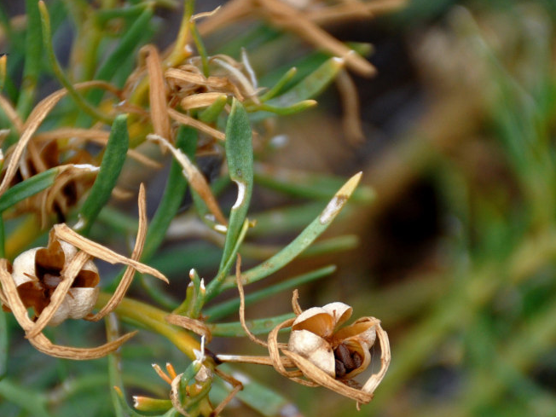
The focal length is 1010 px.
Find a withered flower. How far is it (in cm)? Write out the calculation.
Pixel: (321, 348)
Edges: (240, 322), (389, 366)
Apparent size = √((389 − 240)² + (366 − 322)²) = 155 px
Real size ≈ 1.2 cm
Distance = focal length × real size / apparent size = 1010 × 1.2 / 155 = 7.8 cm
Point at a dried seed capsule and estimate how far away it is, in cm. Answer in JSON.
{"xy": [48, 278], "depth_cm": 8.8}
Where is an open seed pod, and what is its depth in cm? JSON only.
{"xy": [333, 340], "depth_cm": 8.2}
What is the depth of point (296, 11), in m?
0.110
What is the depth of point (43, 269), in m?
0.089
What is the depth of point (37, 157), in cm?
9.5
